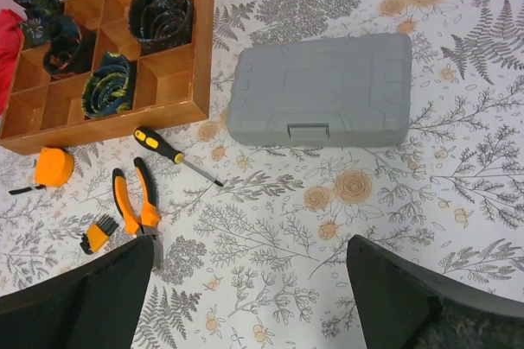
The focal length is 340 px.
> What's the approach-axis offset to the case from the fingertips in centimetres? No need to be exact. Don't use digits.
twenty-four centimetres
